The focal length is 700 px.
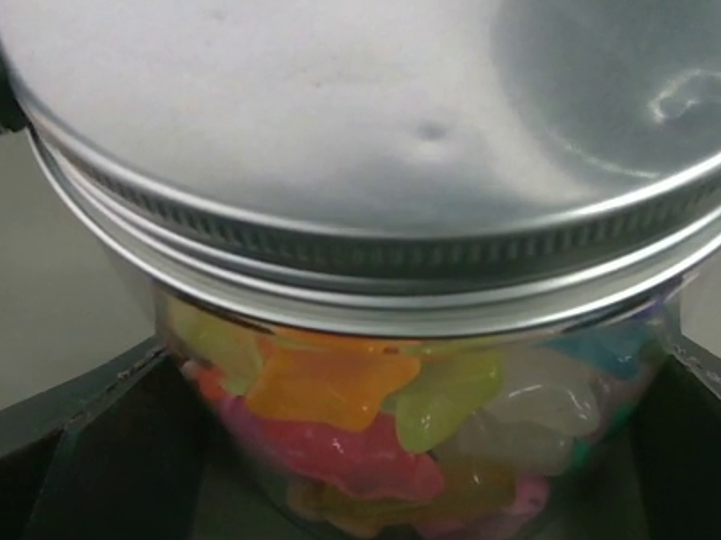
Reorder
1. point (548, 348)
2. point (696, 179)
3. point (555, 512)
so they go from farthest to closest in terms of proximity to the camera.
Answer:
point (555, 512) → point (548, 348) → point (696, 179)

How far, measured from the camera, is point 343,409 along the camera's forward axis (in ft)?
0.262

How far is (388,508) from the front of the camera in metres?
0.105

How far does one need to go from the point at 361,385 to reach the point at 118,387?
4.6 centimetres

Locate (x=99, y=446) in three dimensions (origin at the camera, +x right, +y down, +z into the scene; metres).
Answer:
(-0.034, 0.023, 0.096)

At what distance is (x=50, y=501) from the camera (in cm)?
8.4

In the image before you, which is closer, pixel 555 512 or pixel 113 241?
pixel 113 241

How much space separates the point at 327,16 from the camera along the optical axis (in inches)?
2.41

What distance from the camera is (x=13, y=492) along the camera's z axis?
77 millimetres

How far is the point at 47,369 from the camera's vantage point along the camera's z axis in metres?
0.157

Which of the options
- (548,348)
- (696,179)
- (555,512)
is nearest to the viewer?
(696,179)

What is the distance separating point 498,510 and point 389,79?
78mm

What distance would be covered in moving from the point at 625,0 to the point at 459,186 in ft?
0.087

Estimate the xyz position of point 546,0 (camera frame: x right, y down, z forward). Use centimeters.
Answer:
(1.7, -2.4, 6.1)

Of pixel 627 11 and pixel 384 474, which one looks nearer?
pixel 627 11

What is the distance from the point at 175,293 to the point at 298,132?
0.019m

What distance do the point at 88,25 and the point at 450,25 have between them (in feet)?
0.104

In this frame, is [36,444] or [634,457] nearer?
[36,444]

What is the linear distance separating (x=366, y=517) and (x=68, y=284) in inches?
3.87

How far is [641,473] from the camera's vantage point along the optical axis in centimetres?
12.7

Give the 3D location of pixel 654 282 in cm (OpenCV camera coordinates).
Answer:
(2.6, 0.1, 5.9)

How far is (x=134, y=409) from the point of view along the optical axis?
10.6 centimetres

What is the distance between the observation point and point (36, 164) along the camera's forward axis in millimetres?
193
